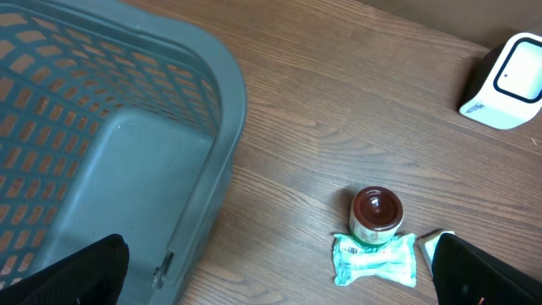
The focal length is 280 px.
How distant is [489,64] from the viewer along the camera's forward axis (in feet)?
1.430

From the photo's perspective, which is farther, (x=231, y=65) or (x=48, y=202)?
(x=48, y=202)

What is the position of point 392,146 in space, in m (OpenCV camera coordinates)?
(0.206, -0.012, 0.470)

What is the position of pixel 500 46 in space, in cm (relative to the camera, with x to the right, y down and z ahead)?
(36.2, -16.9, 43.0)

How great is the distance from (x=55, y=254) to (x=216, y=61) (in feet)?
1.416

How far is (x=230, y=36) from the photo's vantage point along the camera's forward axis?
1.686 feet

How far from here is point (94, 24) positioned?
0.716ft

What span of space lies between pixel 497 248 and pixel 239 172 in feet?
1.428

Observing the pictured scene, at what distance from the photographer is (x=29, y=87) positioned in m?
0.315

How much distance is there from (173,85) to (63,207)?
30.3 cm

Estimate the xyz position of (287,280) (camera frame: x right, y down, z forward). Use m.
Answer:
(0.025, 0.202, 0.435)

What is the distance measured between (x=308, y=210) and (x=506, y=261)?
0.323 meters

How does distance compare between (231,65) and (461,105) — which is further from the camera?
(461,105)

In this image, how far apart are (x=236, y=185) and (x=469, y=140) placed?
40.7 centimetres

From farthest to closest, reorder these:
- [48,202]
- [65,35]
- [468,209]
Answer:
[468,209], [48,202], [65,35]

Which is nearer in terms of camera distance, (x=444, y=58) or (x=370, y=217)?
(x=370, y=217)

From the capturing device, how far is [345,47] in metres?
0.505

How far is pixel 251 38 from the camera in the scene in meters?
0.512

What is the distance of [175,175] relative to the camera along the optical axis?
442mm

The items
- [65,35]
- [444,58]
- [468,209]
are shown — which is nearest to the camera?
[65,35]

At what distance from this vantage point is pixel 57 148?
1.247 feet

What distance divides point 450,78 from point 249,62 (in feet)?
1.196

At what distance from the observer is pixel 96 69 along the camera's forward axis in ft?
1.073
